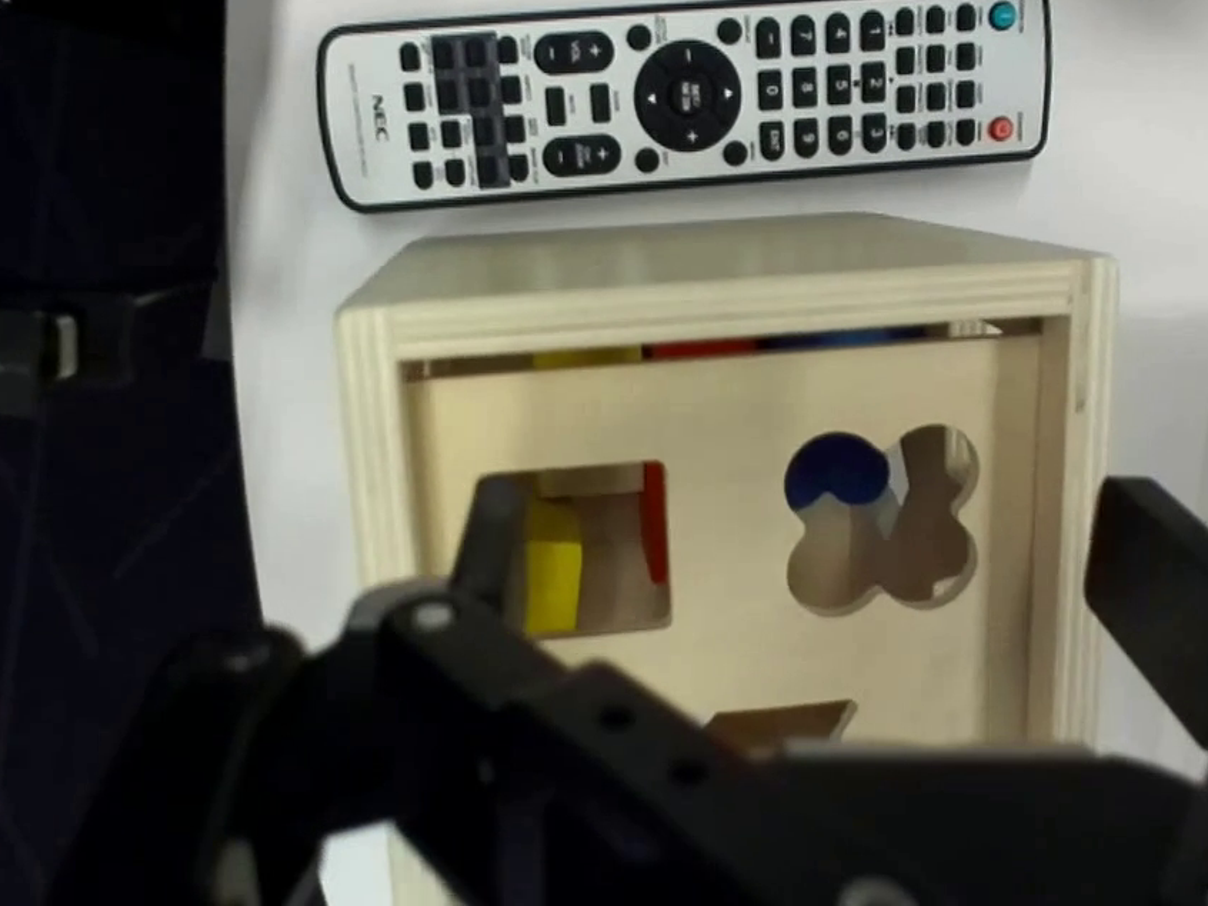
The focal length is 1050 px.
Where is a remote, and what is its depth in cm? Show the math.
Position in the image: (687, 90)
Edges: (322, 122), (1048, 67)
Span in pixels = √((1048 - 322)² + (122 - 67)²) = 728 px
Real span ≈ 20.2 cm
Distance from the camera = focal length × real span / span in pixels = 1050 × 20.2 / 728 = 29.1 cm
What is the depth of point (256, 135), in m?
0.292
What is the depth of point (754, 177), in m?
0.291
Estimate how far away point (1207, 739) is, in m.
0.130
